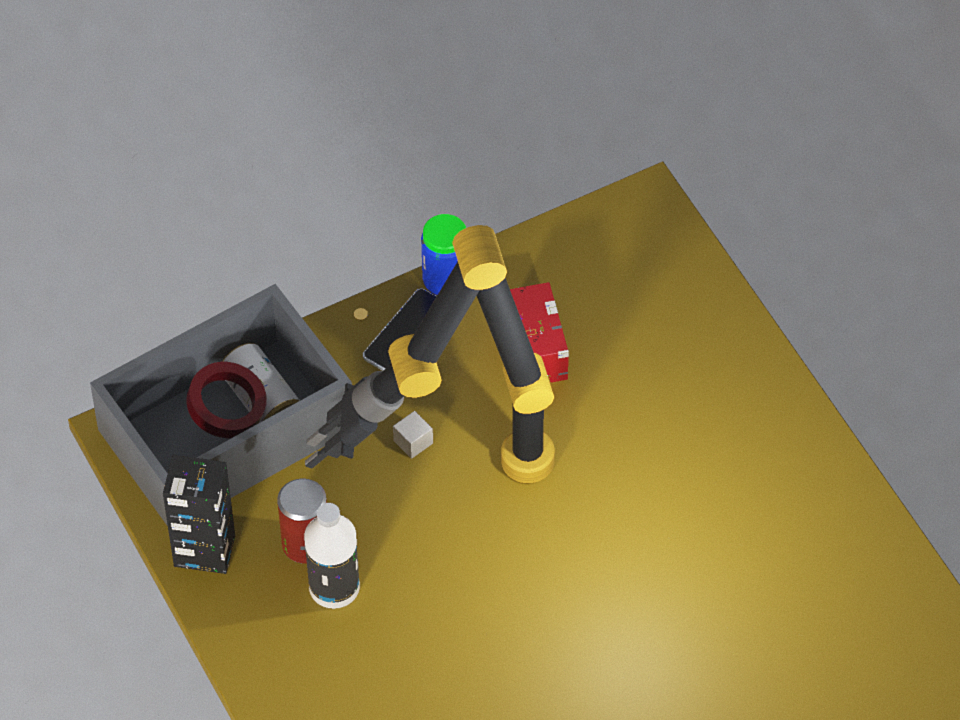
From where the picture was taken, the jar at pixel (x=439, y=249) is about 512 cm away.
Of the cube at pixel (x=412, y=434) and the point at (x=62, y=578), the more remote from the camera is the point at (x=62, y=578).
In the real scene, the jar at pixel (x=439, y=249) and the point at (x=425, y=243) are separated by 3 cm, point to point.
As far as I can tell, the can at pixel (x=298, y=514) is 487 cm from the camera.
The distance from the point at (x=255, y=389) to the cube at pixel (x=412, y=434) is 23 cm.
